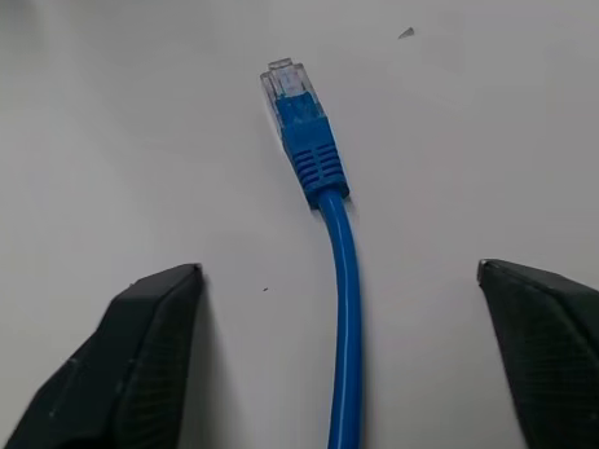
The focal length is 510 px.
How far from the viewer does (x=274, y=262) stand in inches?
4.20

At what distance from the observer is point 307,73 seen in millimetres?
132

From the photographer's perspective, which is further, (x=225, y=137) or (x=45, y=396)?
(x=225, y=137)

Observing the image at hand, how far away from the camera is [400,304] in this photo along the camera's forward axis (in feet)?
0.331

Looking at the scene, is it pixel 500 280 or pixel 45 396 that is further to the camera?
pixel 500 280

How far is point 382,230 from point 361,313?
0.019 meters

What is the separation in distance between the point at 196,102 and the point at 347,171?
1.72 inches

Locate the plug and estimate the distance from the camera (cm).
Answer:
[300, 117], 11.6 cm

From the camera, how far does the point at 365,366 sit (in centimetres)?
9.5

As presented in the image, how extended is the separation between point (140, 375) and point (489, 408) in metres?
0.061

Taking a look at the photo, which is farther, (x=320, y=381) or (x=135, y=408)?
(x=320, y=381)

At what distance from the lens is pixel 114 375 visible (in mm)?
62

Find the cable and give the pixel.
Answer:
(349, 312)

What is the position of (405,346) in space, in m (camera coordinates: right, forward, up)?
(0.020, 0.097, -0.023)

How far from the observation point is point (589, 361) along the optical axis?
0.216 ft

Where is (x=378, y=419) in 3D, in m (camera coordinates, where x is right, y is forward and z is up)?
(0.014, 0.090, -0.035)

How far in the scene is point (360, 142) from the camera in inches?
4.77

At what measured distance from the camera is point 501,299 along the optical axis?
88 mm

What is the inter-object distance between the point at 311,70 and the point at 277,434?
0.292ft
